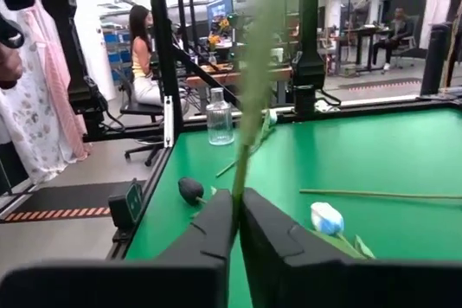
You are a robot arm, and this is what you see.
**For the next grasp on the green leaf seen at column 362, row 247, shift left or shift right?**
Right

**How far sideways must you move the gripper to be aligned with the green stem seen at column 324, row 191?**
Right by 16.4 cm

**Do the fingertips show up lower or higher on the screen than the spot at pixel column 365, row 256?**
Higher

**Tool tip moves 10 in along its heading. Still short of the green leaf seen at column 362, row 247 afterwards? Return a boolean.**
False

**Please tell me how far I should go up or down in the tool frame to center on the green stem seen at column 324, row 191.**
Down by 14.6 cm

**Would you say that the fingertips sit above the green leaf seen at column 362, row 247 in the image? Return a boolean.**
True

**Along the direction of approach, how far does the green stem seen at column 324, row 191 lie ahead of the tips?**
27.5 cm

